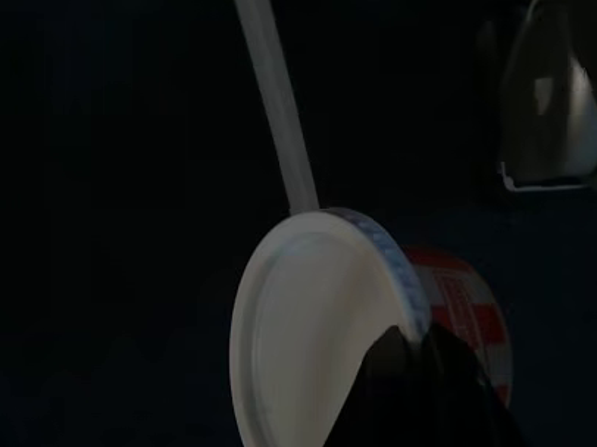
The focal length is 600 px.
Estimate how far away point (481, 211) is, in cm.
48.6
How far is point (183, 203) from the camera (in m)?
0.512
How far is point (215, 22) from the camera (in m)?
0.458
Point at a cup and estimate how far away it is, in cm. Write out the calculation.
Position in the image: (313, 355)
Edge pixels: (234, 409), (470, 266)
Size in the image = √((470 − 234)² + (409 − 266)²) = 276 px
Actual size ≈ 7.8 cm
Depth = focal length × actual size / size in the image = 600 × 7.8 / 276 = 17.0 cm
